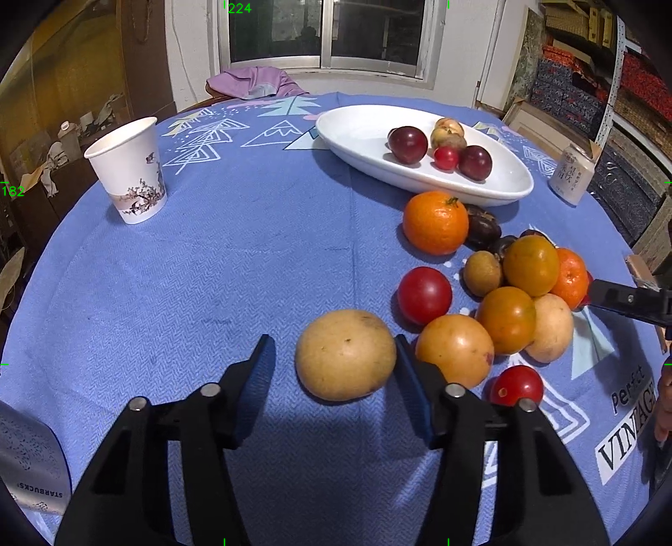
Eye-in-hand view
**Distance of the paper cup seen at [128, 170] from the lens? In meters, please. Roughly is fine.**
0.15

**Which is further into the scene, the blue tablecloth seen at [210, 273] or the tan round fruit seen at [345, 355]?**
blue tablecloth

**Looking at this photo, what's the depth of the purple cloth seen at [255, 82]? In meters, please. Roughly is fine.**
0.78

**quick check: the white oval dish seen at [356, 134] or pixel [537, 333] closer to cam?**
pixel [537, 333]

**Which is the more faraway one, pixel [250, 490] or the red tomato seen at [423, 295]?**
red tomato seen at [423, 295]

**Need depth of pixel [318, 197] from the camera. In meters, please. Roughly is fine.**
0.21

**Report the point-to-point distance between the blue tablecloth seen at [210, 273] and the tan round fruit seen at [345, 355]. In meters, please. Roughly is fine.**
0.11

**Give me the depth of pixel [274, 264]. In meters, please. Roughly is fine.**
0.16

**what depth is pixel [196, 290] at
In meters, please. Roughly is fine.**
0.14

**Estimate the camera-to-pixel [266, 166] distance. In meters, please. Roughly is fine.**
0.24

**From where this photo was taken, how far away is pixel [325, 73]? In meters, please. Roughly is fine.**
1.01

